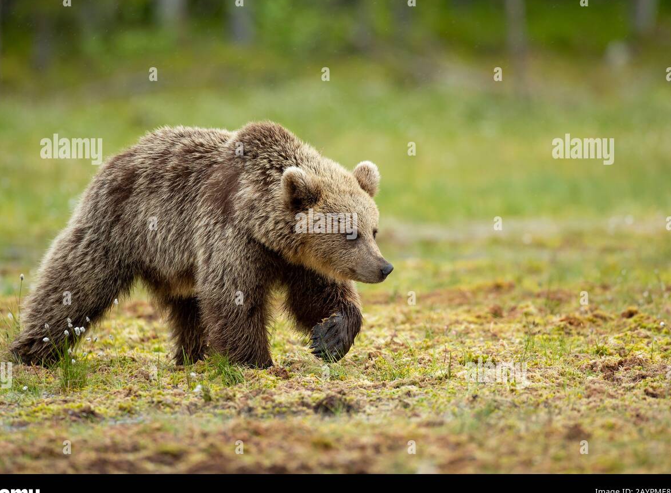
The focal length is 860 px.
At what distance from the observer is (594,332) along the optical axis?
816 centimetres

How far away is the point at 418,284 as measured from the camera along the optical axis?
11.2m

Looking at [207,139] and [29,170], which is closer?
[207,139]

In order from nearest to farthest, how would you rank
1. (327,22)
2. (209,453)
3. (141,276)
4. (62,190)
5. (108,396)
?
(209,453) < (108,396) < (141,276) < (62,190) < (327,22)

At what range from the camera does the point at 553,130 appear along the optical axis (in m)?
25.3

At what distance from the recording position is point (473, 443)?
5.01 m

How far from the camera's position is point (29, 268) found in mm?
12514

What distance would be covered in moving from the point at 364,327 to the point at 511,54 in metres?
35.2

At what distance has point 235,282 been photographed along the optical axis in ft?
22.5

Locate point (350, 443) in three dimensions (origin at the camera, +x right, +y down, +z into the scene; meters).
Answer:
(0.09, 1.16, 5.04)

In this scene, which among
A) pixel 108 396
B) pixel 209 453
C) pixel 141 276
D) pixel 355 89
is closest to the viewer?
pixel 209 453

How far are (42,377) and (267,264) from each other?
2011mm

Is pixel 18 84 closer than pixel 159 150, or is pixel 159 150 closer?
pixel 159 150

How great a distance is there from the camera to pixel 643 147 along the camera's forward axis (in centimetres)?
2248

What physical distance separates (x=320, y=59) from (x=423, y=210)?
23.2 meters

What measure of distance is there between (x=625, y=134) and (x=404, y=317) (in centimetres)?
1759

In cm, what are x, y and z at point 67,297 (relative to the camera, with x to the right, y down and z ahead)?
(-234, 45, 748)

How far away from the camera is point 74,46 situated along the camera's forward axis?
43.3 meters

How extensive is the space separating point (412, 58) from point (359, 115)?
14.5m

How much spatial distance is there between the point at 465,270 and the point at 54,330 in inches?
254

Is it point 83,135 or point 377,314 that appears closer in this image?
point 377,314

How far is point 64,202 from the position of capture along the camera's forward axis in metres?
16.7

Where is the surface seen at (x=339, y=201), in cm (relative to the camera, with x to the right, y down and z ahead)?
(4, -37, 711)
